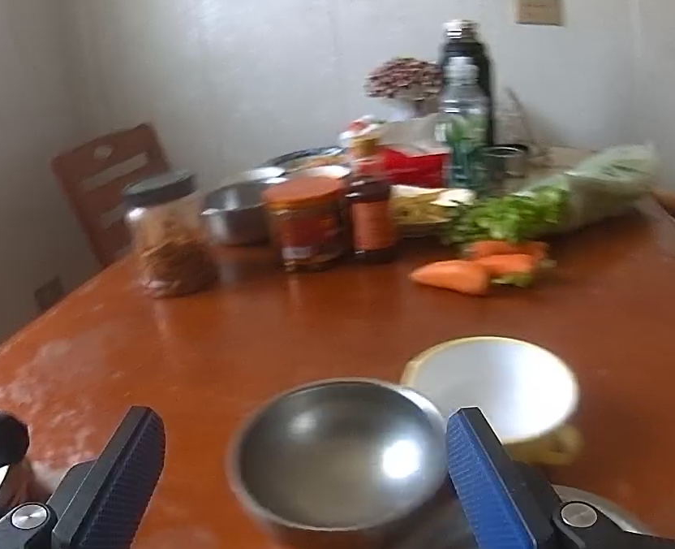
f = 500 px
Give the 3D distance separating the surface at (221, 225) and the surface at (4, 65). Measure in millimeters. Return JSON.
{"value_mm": 1015}
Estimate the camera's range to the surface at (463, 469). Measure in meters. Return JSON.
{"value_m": 0.106}
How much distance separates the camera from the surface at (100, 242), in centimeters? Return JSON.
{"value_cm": 121.0}
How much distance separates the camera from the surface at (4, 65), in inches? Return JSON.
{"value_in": 43.3}
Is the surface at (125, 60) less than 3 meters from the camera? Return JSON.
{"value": true}
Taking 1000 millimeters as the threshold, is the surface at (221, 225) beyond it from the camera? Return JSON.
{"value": false}
